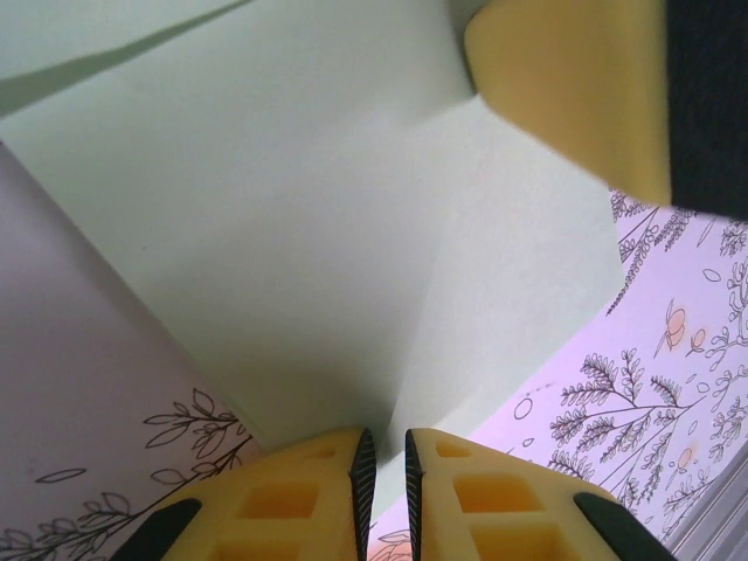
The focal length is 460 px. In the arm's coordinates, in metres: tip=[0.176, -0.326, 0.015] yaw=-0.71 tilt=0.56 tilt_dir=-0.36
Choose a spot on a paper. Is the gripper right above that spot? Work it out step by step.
Paper: at (362, 251)
Going straight down, the gripper lands at: (380, 441)
Gap right in the image ≈ -0.004 m
Gap up in the image ≈ 0.041 m
Image right, in the arm's axes = (cos(yaw), sin(yaw)) = (cos(-0.71), sin(-0.71)) = (0.758, -0.652)
Image up, in the arm's axes = (-sin(yaw), cos(yaw)) = (0.652, 0.758)
Move = gap right × image right + gap up × image up = -0.004 × (0.758, -0.652) + 0.041 × (0.652, 0.758) = (0.024, 0.034) m
Goal = tip + move = (0.176, -0.326) + (0.024, 0.034) = (0.200, -0.292) m
Length of the move = √(0.024² + 0.034²) = 0.042 m
Lined up (within 0.02 m)? 0.042 ≥ 0.02, so no
